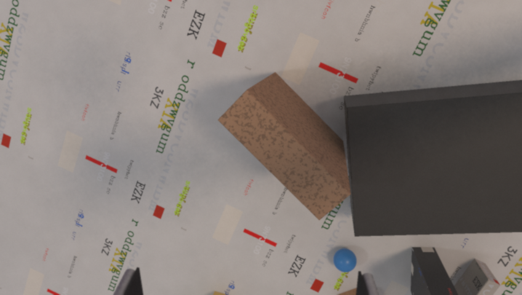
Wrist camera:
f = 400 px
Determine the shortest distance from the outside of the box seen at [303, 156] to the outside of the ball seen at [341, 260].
131 millimeters
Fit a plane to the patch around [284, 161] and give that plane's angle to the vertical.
90°
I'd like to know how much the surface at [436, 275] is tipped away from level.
90°
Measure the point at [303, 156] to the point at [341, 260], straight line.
261 millimeters
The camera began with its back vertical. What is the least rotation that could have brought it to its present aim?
72°
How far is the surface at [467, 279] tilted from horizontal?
90°
